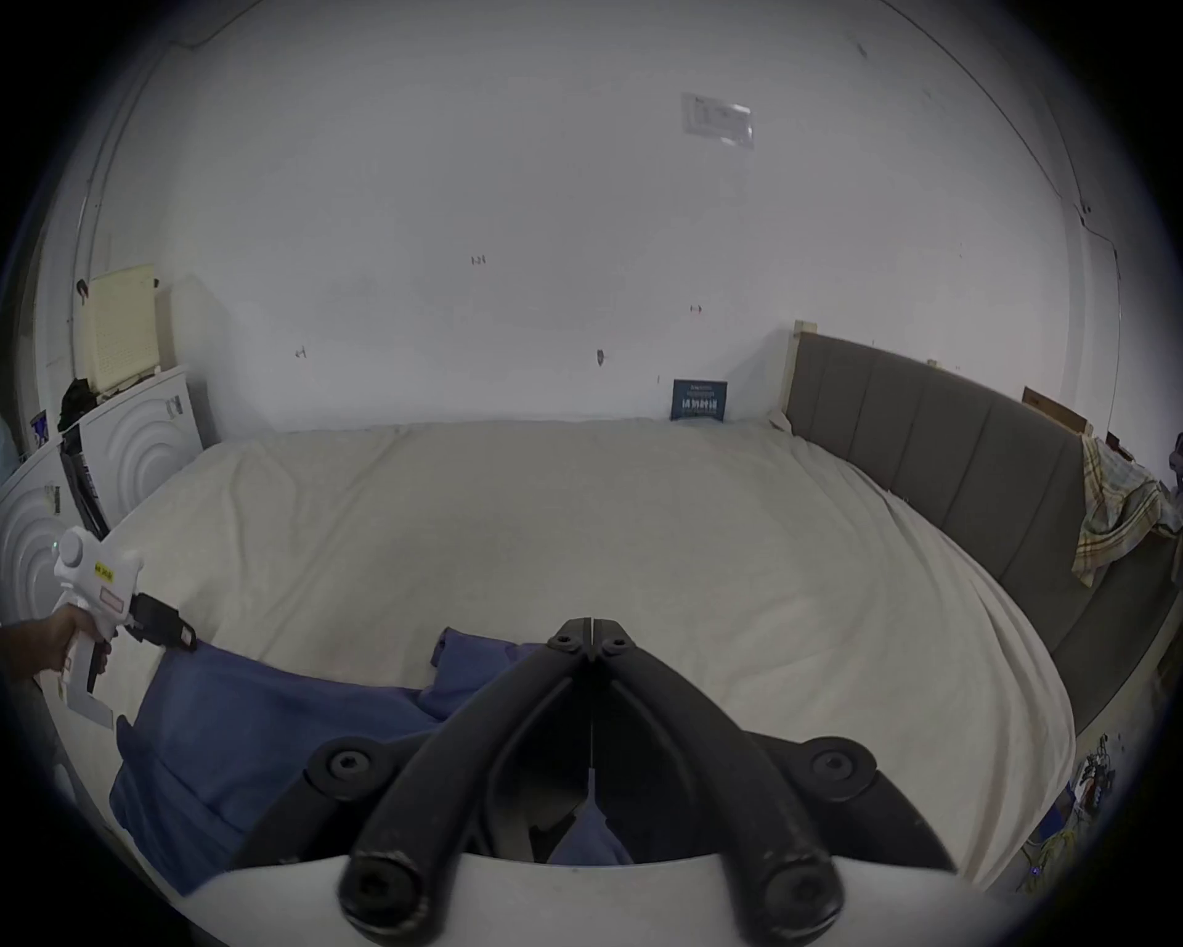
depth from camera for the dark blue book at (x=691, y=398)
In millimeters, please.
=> Roughly 1032 millimetres.
